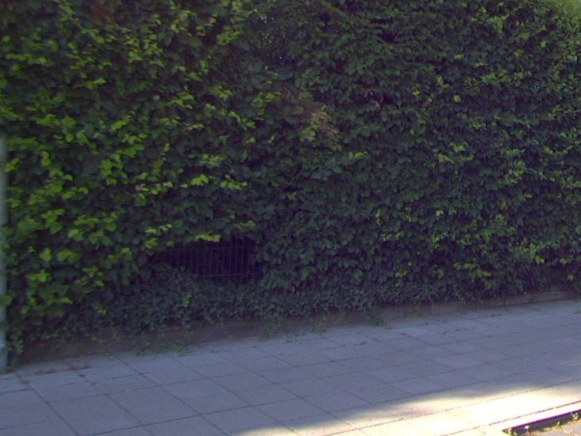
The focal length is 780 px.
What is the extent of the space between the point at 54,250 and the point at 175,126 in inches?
41.5

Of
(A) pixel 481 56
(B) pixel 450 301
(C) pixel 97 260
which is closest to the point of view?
(C) pixel 97 260

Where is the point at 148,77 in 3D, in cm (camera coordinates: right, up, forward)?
(-90, 89, 546)

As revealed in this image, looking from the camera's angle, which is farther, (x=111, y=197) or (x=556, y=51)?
(x=556, y=51)

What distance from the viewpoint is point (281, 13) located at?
5.99m

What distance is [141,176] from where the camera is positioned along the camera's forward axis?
18.0ft

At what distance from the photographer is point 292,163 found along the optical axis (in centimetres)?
617

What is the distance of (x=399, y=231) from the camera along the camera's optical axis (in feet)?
21.6

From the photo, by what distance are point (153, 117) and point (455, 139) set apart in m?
2.47

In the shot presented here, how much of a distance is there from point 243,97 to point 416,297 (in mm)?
2332

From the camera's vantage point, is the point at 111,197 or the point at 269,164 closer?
the point at 111,197

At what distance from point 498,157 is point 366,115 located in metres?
1.42

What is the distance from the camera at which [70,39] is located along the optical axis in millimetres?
5206

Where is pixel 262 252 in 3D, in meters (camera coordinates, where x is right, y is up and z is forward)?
(-0.19, -0.26, 6.18)

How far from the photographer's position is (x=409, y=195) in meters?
6.56

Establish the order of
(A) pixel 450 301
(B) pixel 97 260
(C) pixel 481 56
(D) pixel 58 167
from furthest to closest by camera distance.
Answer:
(A) pixel 450 301
(C) pixel 481 56
(B) pixel 97 260
(D) pixel 58 167

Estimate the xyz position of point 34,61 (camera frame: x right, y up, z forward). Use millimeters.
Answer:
(-1485, 911, 5121)

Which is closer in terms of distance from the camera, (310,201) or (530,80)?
(310,201)

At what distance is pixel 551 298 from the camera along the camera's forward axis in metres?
7.79

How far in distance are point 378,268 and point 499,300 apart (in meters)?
1.55

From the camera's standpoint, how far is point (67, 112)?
532 cm

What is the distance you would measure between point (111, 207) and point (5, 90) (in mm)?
923

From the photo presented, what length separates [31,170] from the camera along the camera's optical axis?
17.1 ft
